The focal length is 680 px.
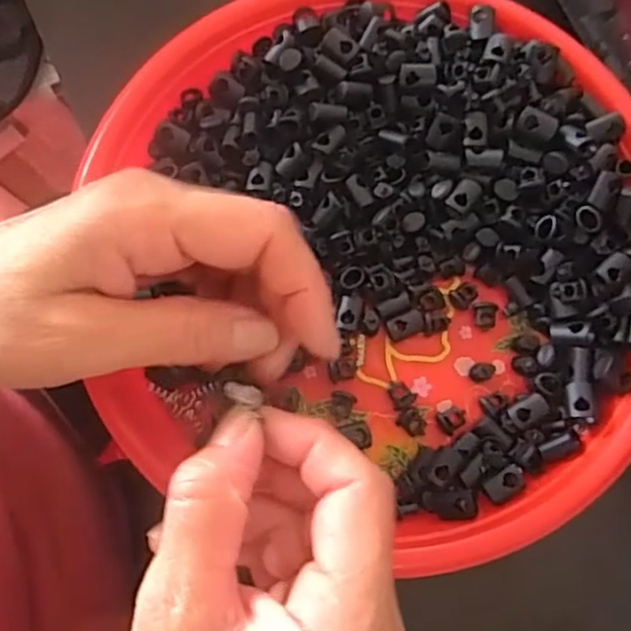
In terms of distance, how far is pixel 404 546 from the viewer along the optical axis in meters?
0.245

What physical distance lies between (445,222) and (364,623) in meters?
0.164

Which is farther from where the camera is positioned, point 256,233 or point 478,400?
point 478,400

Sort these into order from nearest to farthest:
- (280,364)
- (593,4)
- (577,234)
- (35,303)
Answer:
(35,303) < (280,364) < (577,234) < (593,4)

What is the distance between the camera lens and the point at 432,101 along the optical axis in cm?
28.2

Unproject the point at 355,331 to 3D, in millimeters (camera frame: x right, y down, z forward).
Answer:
(16, 7, 278)

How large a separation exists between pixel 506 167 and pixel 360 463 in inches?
5.82

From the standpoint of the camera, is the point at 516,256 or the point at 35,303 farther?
the point at 516,256

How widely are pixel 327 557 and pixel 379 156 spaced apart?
6.66 inches

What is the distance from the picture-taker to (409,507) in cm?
26.3

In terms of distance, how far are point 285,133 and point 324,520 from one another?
163 millimetres

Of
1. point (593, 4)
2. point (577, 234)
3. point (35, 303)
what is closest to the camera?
point (35, 303)

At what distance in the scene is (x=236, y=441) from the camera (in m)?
0.194

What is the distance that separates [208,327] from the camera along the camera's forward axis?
20.3 cm

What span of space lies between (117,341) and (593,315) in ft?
0.591

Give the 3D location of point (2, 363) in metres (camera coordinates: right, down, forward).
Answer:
(-0.090, 0.014, 0.191)

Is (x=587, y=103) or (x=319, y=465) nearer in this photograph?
(x=319, y=465)

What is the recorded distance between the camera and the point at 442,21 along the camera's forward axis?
286 millimetres

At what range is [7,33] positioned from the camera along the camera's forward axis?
2.108 ft

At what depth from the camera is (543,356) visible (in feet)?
0.890

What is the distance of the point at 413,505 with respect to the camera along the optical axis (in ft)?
0.864

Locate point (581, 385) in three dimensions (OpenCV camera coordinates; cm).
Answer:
(10.1, 2.7, 25.8)

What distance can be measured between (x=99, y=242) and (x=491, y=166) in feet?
0.534
